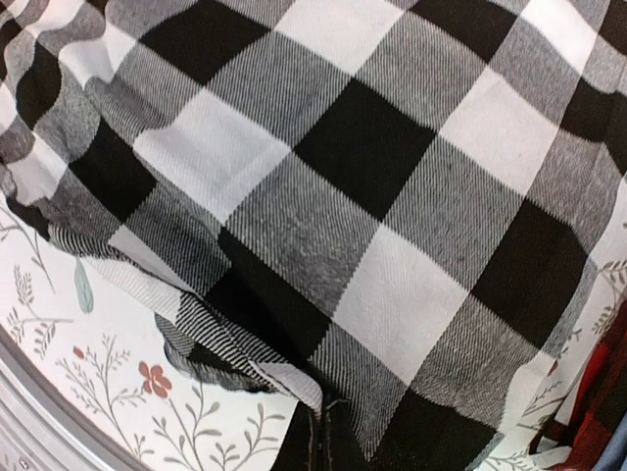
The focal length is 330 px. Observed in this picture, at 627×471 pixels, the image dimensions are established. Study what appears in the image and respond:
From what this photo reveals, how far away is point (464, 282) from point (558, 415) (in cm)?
9.2

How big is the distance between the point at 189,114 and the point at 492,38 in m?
0.128

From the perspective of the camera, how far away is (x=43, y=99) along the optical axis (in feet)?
0.381

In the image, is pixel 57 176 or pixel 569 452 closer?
pixel 569 452

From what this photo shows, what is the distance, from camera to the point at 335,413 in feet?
0.256

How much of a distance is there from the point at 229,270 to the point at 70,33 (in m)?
0.152

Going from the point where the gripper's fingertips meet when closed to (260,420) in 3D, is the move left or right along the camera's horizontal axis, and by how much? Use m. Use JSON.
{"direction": "left", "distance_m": 0.025}

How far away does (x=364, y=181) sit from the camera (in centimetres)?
11.6

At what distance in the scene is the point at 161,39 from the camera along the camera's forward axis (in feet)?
0.380

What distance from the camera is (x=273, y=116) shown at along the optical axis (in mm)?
118

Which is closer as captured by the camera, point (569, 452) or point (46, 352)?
point (569, 452)

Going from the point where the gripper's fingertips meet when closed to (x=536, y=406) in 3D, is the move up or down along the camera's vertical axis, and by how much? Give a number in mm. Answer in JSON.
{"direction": "down", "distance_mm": 28}

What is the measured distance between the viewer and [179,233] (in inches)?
4.70

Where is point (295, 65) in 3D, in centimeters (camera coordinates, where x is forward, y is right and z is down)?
(11.7, -0.8, -6.5)

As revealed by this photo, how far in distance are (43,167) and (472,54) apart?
19.5cm

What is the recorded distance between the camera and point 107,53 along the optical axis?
0.117 metres

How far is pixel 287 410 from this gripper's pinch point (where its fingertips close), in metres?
0.043

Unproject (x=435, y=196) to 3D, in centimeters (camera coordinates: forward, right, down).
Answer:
(11.3, 4.3, -1.3)

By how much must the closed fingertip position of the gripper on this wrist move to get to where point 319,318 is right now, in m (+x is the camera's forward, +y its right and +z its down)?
(0.024, 0.000, -0.022)

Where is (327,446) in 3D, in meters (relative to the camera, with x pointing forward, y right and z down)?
(0.065, 0.003, 0.048)

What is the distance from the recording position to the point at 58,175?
119 millimetres

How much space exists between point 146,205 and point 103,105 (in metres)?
0.050

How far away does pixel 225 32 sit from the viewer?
11.7cm
